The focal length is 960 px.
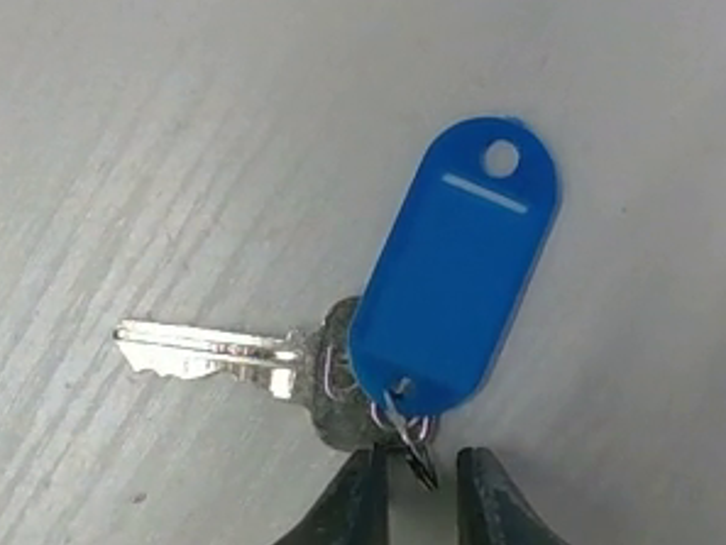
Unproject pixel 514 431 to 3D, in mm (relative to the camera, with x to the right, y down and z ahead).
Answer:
(24, 25, 150)

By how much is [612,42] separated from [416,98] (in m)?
0.032

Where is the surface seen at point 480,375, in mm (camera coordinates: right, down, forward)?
(18, 16, 147)

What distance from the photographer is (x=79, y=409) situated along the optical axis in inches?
6.20

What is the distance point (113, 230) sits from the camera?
159 mm

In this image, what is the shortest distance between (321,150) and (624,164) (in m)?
0.048

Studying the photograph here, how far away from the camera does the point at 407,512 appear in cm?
15.1

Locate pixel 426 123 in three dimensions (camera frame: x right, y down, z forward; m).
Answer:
(0.010, -0.024, 0.155)

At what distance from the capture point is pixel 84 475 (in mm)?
157

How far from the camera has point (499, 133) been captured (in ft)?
0.497

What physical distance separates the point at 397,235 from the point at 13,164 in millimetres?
64

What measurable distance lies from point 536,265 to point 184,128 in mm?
61

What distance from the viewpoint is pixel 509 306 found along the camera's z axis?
148mm

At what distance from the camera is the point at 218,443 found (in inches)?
6.10

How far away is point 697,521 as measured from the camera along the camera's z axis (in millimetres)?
146

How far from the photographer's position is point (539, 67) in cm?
15.3

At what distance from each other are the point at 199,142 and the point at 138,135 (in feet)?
0.033

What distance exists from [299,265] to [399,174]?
0.85 inches
